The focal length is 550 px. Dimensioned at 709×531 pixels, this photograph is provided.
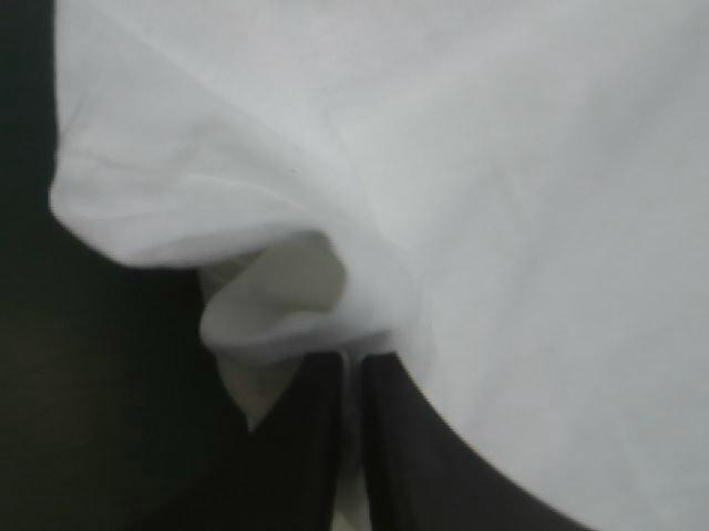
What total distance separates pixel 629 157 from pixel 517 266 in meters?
0.05

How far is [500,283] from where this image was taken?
0.17 meters

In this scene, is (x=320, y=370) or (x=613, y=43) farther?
(x=613, y=43)

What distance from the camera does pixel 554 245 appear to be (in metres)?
0.17

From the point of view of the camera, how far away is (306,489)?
6.7cm

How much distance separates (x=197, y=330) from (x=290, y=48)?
80mm

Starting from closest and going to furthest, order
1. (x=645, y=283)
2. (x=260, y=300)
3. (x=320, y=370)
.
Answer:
1. (x=320, y=370)
2. (x=260, y=300)
3. (x=645, y=283)

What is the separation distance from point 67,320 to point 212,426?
0.162 ft

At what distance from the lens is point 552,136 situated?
164 millimetres

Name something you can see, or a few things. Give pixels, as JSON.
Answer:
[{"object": "T-shirt", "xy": [277, 299]}]

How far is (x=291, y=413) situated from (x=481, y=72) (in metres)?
0.11

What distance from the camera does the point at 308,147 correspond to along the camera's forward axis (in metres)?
0.15

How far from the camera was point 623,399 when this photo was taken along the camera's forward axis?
0.19 metres

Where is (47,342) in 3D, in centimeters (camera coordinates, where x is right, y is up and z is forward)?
(-8.2, -2.8, 14.9)

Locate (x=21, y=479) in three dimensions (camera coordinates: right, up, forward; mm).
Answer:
(-91, -67, 153)

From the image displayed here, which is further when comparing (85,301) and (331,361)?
(85,301)

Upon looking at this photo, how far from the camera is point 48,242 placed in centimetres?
14.5

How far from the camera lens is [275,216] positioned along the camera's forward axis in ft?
0.47
